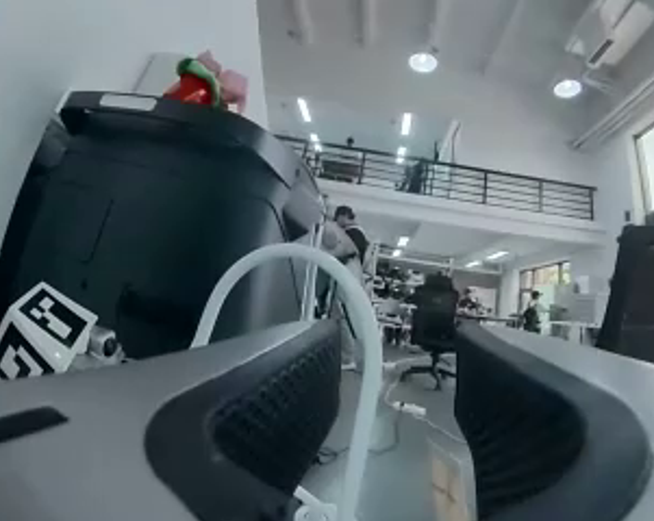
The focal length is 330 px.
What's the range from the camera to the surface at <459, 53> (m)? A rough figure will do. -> roughly 5.00 metres
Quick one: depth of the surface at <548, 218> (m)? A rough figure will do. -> roughly 5.02 metres
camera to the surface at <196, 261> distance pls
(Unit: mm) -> roughly 503 millimetres
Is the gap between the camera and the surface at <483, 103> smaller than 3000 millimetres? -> no
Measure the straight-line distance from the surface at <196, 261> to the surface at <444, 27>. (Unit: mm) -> roughly 6141 millimetres
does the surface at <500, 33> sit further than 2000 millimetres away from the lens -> yes
